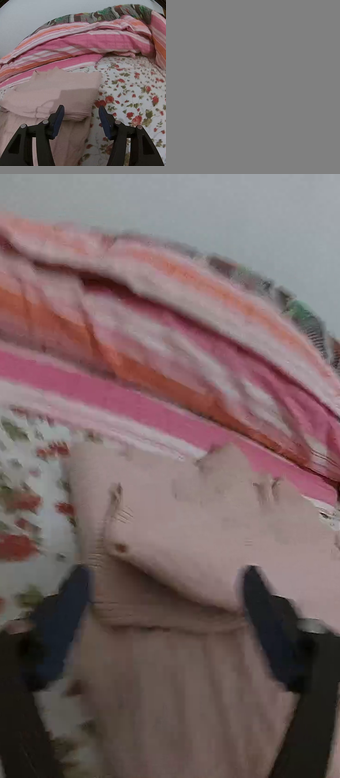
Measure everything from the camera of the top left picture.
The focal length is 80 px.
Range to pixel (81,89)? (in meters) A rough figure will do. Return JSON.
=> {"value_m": 0.17}
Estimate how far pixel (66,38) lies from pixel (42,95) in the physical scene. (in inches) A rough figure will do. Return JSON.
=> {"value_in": 10}
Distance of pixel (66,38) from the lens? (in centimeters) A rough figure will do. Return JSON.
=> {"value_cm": 29}
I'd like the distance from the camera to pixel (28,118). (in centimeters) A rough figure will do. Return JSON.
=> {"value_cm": 14}
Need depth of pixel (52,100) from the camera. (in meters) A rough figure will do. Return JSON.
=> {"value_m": 0.16}
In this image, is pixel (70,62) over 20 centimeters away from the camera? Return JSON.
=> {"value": true}
